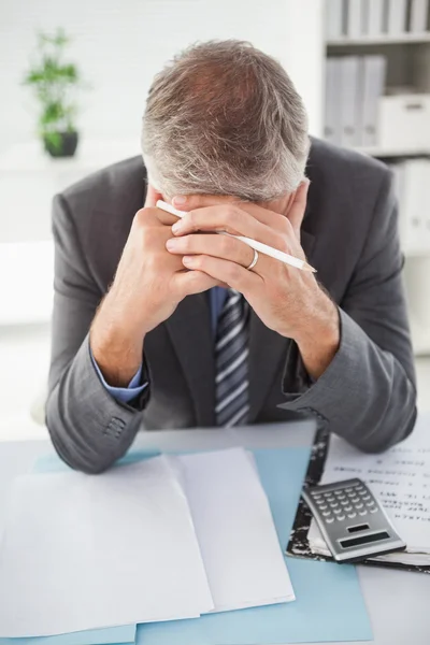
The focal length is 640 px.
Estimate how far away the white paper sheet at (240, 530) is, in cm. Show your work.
Endpoints: (213, 452), (253, 607)
Actual span ≈ 22.1 cm
Span in pixels = √((253 - 213)² + (607 - 452)²) = 160 px
Depth = focal length · actual span / span in pixels = 640 · 22.1 / 160 = 88.4 cm
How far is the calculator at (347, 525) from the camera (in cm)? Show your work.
Endpoints: (303, 487), (404, 548)
Actual span ≈ 16.1 cm
Span in pixels = √((404 - 303)² + (548 - 487)²) = 118 px
Depth = focal length · actual span / span in pixels = 640 · 16.1 / 118 = 87.3 cm
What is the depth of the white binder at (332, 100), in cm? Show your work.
Endpoints: (333, 57), (332, 142)
Actual span ≈ 31.3 cm
Span in pixels = √((333 - 332)² + (142 - 57)²) = 85 px
Depth = focal length · actual span / span in pixels = 640 · 31.3 / 85 = 235.7 cm
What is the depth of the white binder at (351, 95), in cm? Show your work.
Endpoints: (351, 56), (349, 146)
Actual span ≈ 33.4 cm
Span in pixels = √((351 - 349)² + (146 - 56)²) = 90 px
Depth = focal length · actual span / span in pixels = 640 · 33.4 / 90 = 237.5 cm
